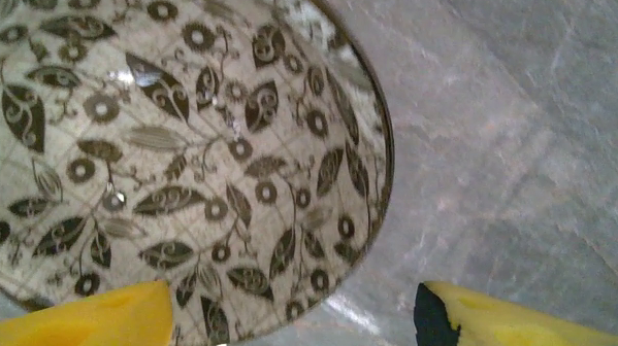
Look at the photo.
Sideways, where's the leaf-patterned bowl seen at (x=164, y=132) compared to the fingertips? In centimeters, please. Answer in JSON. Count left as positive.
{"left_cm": 4.4}

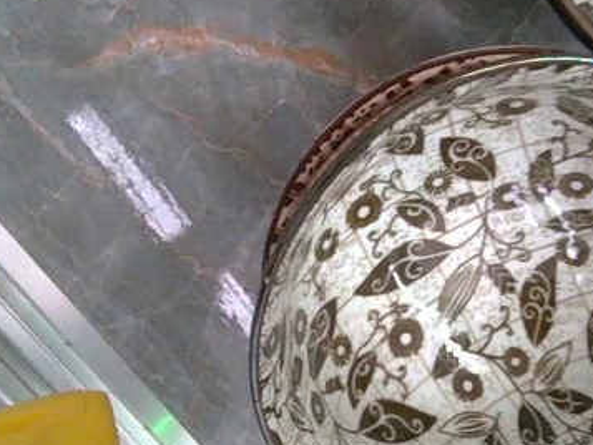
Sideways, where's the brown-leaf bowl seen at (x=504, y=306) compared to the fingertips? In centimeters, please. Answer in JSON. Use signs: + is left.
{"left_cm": -3.6}

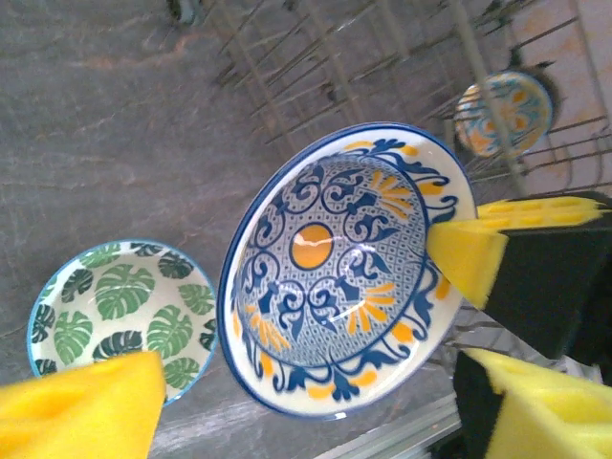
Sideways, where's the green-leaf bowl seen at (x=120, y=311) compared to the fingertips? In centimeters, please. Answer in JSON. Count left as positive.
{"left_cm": 14.7}

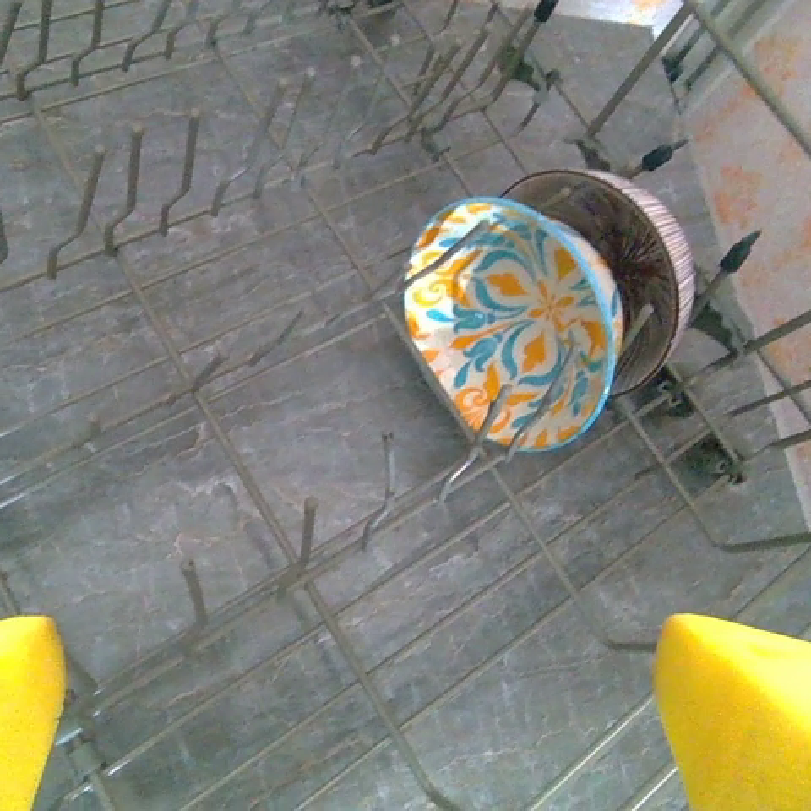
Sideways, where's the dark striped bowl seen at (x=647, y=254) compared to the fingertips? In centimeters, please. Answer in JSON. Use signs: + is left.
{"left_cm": -12.4}

